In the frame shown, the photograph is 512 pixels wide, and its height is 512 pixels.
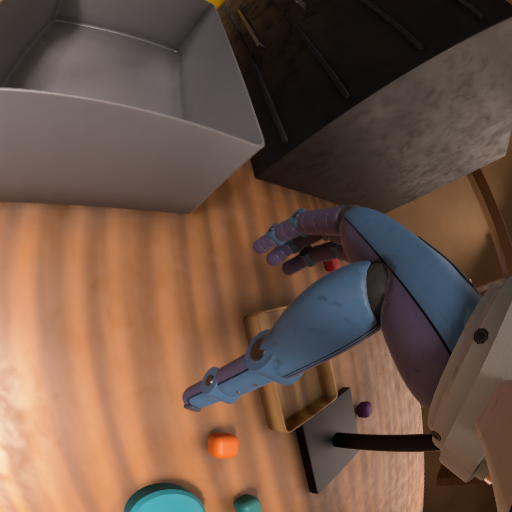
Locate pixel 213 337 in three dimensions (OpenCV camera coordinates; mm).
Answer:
(-52, 99, 295)

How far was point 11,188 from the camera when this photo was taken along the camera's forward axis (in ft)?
0.514

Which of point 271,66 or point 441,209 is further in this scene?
point 441,209

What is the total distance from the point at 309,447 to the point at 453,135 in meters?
0.650

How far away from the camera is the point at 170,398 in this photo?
0.232m

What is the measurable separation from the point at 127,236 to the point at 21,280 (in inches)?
5.15

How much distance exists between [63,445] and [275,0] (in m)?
0.884

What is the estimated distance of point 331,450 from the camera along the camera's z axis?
1.072ft

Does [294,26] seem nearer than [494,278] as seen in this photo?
Yes

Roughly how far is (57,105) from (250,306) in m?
0.318

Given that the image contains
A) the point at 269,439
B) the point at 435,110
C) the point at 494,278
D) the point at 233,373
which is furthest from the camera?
the point at 494,278

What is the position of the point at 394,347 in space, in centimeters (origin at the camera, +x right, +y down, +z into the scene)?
(4.2, 2.8, 6.6)

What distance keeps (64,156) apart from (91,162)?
0.026 metres

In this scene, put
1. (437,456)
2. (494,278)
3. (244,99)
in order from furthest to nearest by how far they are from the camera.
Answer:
(437,456)
(494,278)
(244,99)

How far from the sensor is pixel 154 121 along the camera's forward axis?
16.1 cm

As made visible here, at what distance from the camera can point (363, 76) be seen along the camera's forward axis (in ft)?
0.930

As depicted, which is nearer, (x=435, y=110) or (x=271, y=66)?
(x=435, y=110)

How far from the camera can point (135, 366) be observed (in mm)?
222

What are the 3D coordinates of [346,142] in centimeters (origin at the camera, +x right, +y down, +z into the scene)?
(15.6, -19.5, 38.9)

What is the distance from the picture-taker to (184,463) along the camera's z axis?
0.208m

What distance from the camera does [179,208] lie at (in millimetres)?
302

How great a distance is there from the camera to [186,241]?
1.037 ft

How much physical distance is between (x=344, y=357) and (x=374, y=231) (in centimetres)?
43.8
